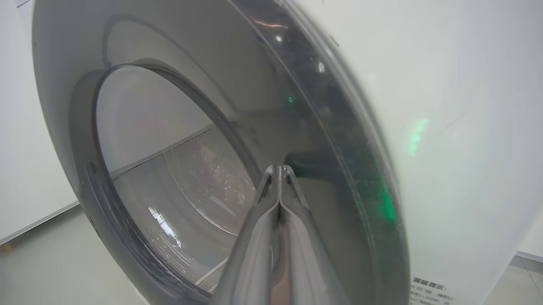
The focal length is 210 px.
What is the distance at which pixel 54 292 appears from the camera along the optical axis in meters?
0.554

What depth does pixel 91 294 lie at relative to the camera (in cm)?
56.1

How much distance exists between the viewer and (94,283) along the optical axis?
0.589m

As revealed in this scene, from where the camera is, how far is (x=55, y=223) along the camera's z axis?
799mm

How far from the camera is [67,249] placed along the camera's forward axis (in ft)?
2.268

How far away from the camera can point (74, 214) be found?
0.846 metres

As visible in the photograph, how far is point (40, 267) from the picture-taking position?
61.9cm
